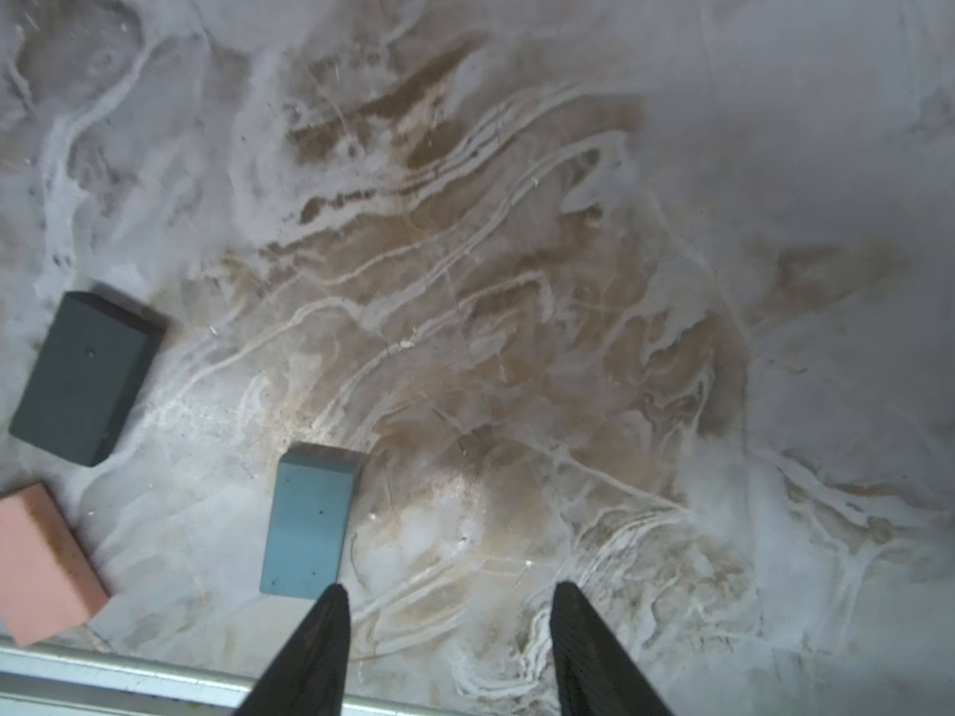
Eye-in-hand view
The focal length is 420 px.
In the wrist camera, up or down from the end effector centerline, how far is the dark eraser @ x=100, y=346?
Move 0.039 m up.
Fingertips to the pink eraser @ x=13, y=539: how far?
The fingertips are 0.139 m from the pink eraser @ x=13, y=539.
Should the hand be moved left or right to match up with the blue-grey eraser @ x=319, y=470?
For the blue-grey eraser @ x=319, y=470, it's left.
How far do I shift left or right to line up with the dark eraser @ x=100, y=346?
Maybe 0.104 m to the left.
Compute the distance along the gripper's forward axis from the finger tips to the dark eraser @ x=100, y=346.
The dark eraser @ x=100, y=346: 0.048 m.
